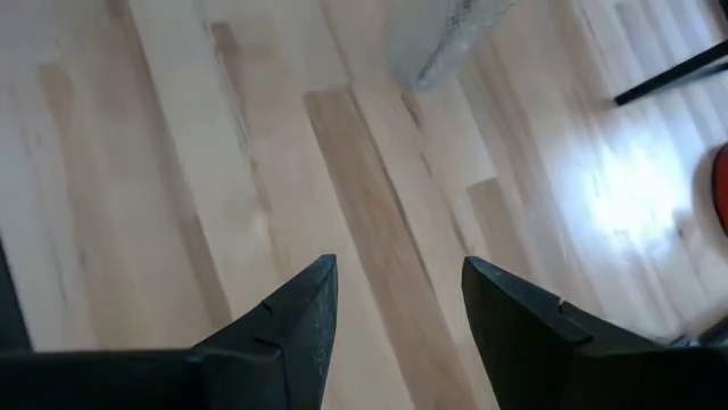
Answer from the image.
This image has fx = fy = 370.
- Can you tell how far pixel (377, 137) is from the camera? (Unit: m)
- 0.276 metres.
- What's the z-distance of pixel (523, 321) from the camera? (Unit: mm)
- 72 millimetres.
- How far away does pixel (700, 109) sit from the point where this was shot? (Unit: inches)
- 15.9 inches.
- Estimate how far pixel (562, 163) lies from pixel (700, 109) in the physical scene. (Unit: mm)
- 218 millimetres.
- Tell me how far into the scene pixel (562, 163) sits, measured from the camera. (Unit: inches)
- 12.9 inches.
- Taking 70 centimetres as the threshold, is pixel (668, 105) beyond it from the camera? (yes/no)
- No.
